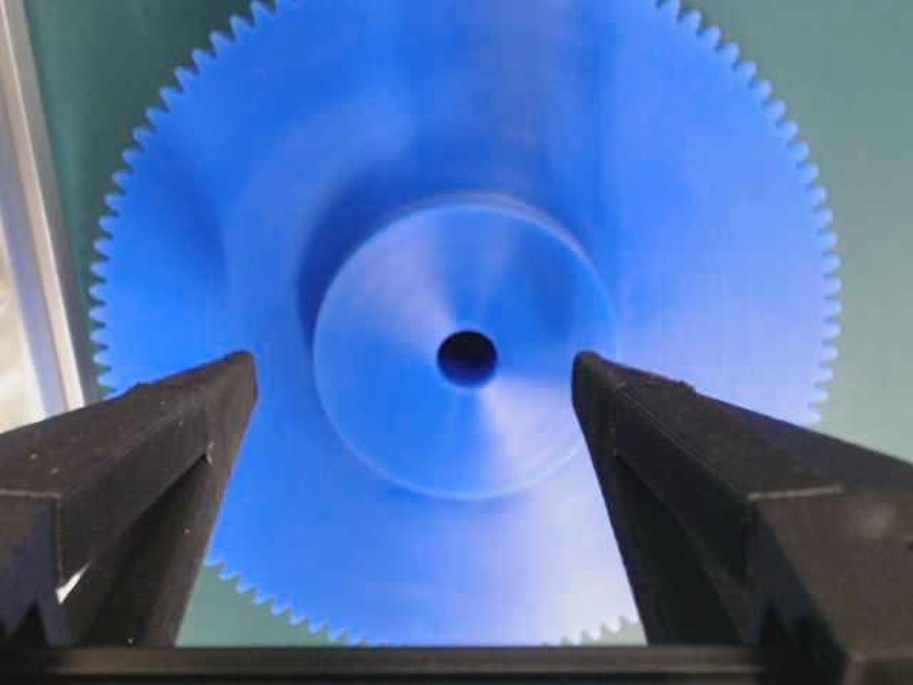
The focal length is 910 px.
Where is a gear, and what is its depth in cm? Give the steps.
Position in the image: (471, 187)
Opposite edges: (103, 321), (832, 321)
Size in the image = 832 − 103 = 729 px
Actual size ≈ 15.5 cm
Depth = focal length × actual size ÷ size in the image = 910 × 15.5 ÷ 729 = 19.3 cm
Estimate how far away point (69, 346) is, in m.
0.193
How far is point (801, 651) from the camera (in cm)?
8.6
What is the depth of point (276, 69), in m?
0.175
